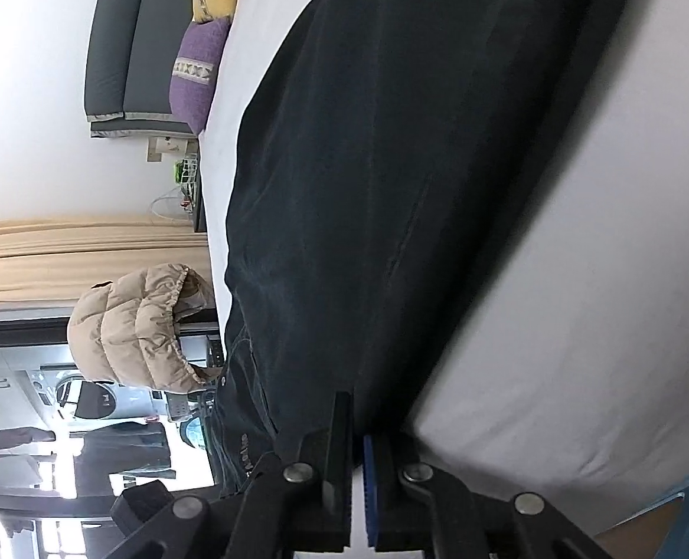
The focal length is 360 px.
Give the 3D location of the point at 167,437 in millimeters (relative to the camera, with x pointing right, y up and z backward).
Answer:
(-1233, -1066, -2132)

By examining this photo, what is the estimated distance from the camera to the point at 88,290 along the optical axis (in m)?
1.400

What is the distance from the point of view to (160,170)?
6.262ft

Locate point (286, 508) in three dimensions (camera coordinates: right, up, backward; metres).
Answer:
(-0.013, -0.049, -0.067)

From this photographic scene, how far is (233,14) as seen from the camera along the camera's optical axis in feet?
3.020

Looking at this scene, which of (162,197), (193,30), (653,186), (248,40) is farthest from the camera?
(162,197)

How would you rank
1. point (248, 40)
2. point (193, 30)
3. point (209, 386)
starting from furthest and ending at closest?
point (209, 386) → point (193, 30) → point (248, 40)

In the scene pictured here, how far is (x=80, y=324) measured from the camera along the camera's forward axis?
3.863 ft

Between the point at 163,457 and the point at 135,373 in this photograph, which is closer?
the point at 135,373

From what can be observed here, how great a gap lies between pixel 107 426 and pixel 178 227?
4.811 ft

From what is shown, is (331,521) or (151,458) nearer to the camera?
(331,521)

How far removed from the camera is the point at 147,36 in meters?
1.363

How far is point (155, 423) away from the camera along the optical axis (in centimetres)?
211.7

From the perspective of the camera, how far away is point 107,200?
187.1cm

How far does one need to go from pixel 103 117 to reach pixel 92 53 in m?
0.387

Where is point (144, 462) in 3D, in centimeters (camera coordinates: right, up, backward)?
(-138.5, -122.5, -199.0)

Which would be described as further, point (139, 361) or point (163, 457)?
point (163, 457)

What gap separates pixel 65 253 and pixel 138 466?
4.870ft

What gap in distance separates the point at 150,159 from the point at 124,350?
1.220 metres

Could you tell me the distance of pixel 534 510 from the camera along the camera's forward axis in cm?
6.3

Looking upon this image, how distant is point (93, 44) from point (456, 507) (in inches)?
86.32

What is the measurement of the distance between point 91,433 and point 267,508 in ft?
9.029

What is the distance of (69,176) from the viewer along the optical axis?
1664 mm
